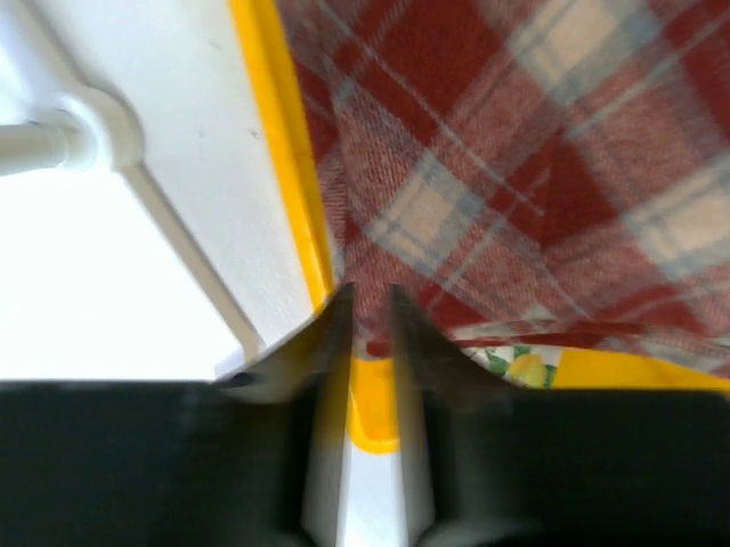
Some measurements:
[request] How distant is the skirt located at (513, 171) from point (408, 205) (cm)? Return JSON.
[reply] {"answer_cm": 5.2}
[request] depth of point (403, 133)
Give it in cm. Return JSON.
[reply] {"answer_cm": 19.1}
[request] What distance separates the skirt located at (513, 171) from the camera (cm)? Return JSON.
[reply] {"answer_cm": 20.8}
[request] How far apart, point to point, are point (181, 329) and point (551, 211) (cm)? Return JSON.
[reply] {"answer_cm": 26.7}
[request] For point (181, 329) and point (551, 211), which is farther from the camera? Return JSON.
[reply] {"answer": "point (181, 329)"}
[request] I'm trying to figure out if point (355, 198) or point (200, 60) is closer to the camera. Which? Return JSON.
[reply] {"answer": "point (355, 198)"}
